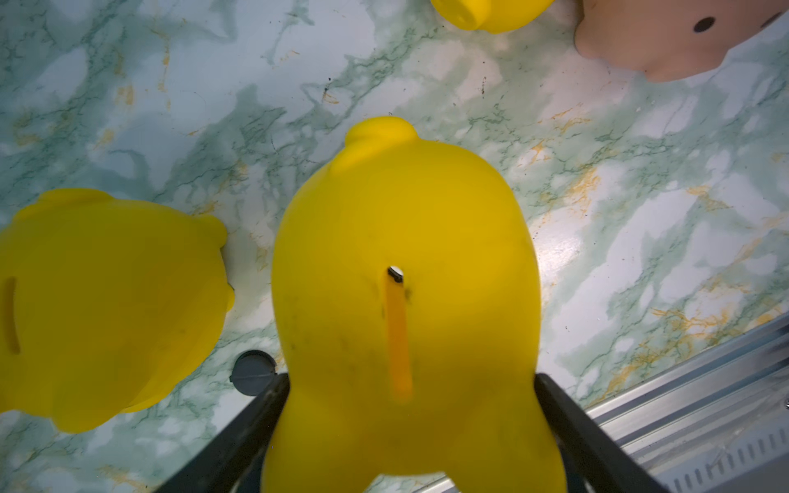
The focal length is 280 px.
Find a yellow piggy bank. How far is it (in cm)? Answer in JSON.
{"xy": [407, 279], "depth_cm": 7.3}
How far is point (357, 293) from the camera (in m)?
0.073
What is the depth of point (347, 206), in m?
0.077
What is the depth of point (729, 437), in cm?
26.5
